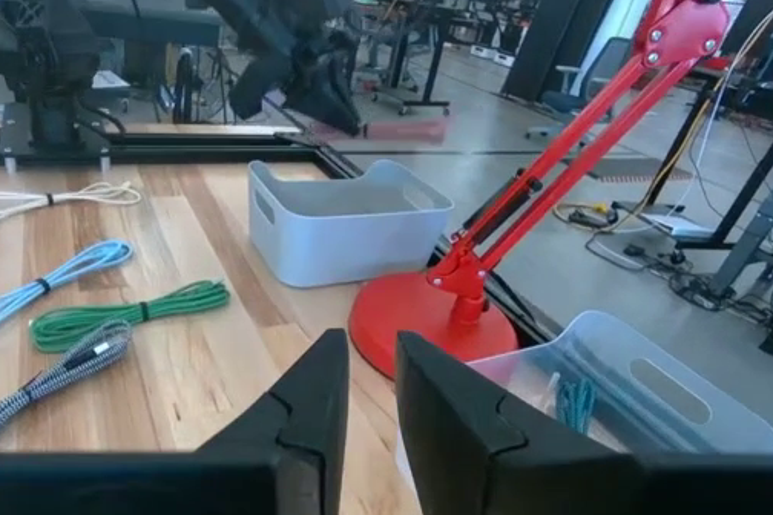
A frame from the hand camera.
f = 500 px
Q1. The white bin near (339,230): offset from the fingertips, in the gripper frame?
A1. right by 0.3 cm; down by 7.4 cm; forward by 34.1 cm

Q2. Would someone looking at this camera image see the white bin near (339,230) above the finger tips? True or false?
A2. true

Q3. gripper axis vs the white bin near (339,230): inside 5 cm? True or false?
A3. false

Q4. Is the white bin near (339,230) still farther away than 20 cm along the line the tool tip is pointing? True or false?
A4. true

